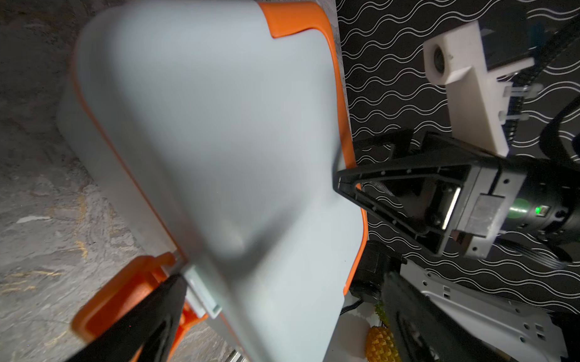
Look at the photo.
[INFO] closer one (the surface at <392, 301>, the surface at <46, 115>): surface at <392, 301>
[INFO] depth to the surface at <519, 211> (centimeters): 16
[INFO] the surface at <48, 184> z distance from camera (centimeters): 14
[INFO] the surface at <487, 176> distance from viewpoint (centimeters): 14
[INFO] front-most of the surface at <341, 23>, the surface at <268, 202>: surface at <268, 202>
